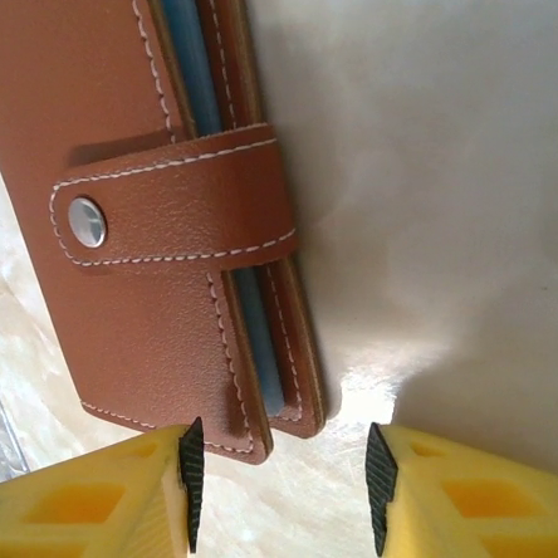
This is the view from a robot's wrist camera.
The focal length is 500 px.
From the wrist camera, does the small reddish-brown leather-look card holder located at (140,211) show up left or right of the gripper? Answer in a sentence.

The answer is left.

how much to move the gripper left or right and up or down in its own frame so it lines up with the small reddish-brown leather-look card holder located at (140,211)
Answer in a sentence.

Move the gripper 2.6 centimetres left and 4.2 centimetres up.

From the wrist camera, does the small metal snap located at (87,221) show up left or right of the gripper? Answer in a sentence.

The answer is left.

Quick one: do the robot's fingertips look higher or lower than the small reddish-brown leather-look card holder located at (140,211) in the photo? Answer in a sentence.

In the photo, the robot's fingertips appear lower than the small reddish-brown leather-look card holder located at (140,211).

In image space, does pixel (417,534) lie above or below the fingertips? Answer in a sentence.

In the picture, pixel (417,534) is below the fingertips.

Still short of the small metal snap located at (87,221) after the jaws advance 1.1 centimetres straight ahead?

yes

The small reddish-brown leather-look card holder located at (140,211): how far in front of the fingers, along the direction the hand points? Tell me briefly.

Close to 1.6 centimetres.

